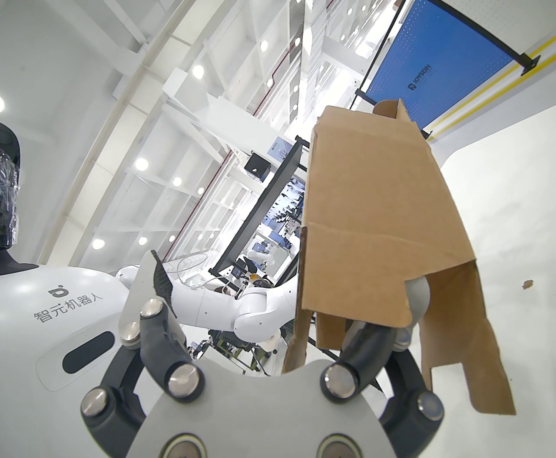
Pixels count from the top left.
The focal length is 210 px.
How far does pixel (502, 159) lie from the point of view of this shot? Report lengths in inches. 14.8 inches
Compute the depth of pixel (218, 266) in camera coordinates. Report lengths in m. 0.952 metres
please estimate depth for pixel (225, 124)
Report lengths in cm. 379.8 centimetres
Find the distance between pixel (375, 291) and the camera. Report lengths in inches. 3.1 inches
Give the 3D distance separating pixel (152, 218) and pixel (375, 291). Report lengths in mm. 5347 millimetres
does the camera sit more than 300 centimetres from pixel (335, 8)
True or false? true
